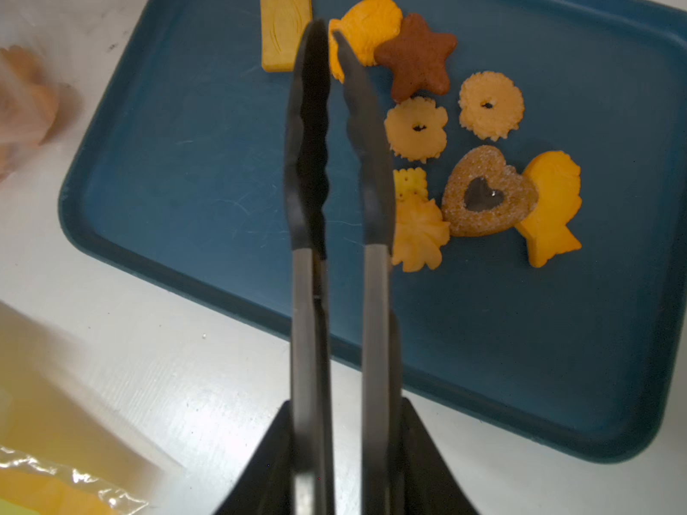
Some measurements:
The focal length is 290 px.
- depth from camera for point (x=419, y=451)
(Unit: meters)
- 0.071 m from the camera.
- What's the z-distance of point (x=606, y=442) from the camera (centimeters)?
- It's 16.9 cm away.
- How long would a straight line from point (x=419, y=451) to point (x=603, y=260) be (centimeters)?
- I'd say 18.7 cm.
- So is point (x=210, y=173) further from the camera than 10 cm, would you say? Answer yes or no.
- yes
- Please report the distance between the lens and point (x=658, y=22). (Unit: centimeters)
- The camera is 19.9 cm from point (x=658, y=22).
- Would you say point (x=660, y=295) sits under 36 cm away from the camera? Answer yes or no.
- yes
